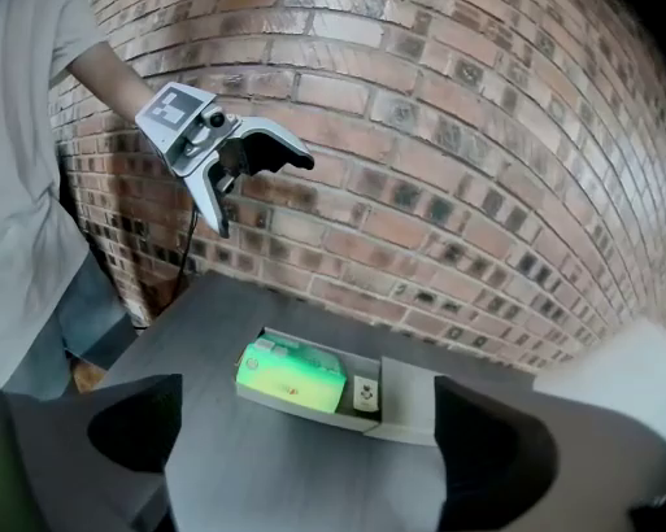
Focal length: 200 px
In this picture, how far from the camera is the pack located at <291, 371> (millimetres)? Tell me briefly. Roughly 212 mm from the viewpoint.
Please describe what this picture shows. The picture shows an open box holding a bright green and yellow item on a grey table beside a brick wall, with a person at the left holding a silver gripper and dark gripper jaws at the bottom edge.
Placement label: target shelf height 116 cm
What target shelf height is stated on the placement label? 116 cm
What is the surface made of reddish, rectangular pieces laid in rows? It is a brick wall.
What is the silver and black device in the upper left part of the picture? A hand-held gripper
